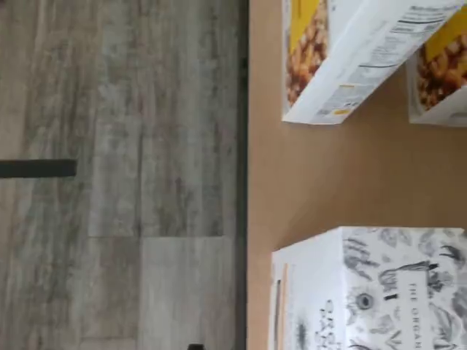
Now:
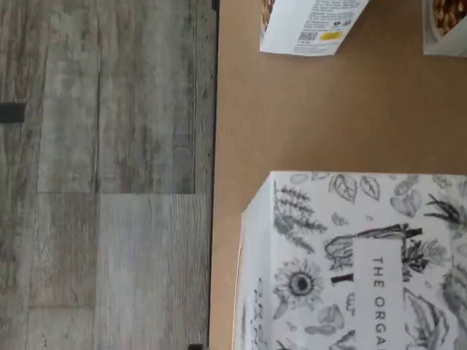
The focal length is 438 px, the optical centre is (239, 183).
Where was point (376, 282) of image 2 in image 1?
[412, 299]
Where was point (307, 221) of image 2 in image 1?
[366, 260]
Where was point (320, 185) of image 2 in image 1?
[373, 236]
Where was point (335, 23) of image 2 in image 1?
[346, 104]
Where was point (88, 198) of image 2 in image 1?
[132, 241]
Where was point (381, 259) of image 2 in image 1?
[414, 284]
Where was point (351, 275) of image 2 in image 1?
[396, 294]
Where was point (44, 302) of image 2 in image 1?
[93, 334]
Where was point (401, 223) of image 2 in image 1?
[425, 260]
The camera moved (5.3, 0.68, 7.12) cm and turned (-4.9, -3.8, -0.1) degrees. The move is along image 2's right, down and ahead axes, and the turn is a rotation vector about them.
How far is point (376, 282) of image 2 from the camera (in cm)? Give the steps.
Same point in image 1: (412, 299)
Lens distortion: small
Corrected for the turn = (412, 299) rotated by (4.9, 3.8, 0.1) degrees = (443, 263)
Parallax in x = 443 - 376 = 67 px
Pixels from centre = 443 - 239 = 204 px
Depth = (focal length · move right - pixels from centre · move ahead) / parallax = (438 · 5.3 - 204 · 7.12) / 67 = (2321.4 - 1452.48) / 67 = 868.92 / 67 = 13.0 cm
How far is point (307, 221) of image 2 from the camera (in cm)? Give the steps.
Same point in image 1: (366, 260)
Lens distortion: small
Corrected for the turn = (366, 260) rotated by (4.9, 3.8, 0.1) degrees = (396, 223)
Parallax in x = 396 - 307 = 89 px
Pixels from centre = 396 - 239 = 157 px
Depth = (focal length · move right - pixels from centre · move ahead) / parallax = (438 · 5.3 - 157 · 7.12) / 89 = (2321.4 - 1117.84) / 89 = 1203.56 / 89 = 13.5 cm
